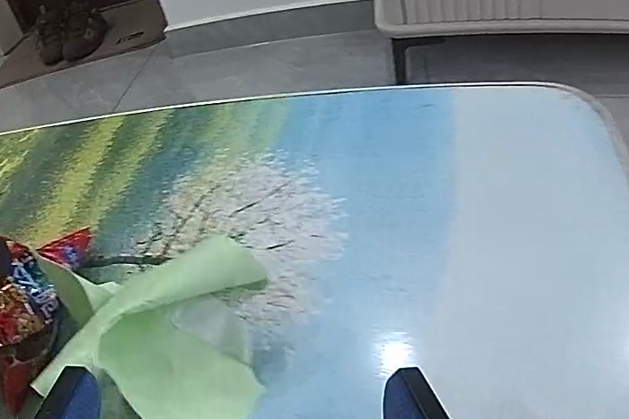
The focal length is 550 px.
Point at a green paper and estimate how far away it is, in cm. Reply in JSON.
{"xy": [153, 331], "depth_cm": 18.0}
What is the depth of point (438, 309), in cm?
18.9
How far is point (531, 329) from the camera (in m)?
0.171
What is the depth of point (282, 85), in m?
1.266
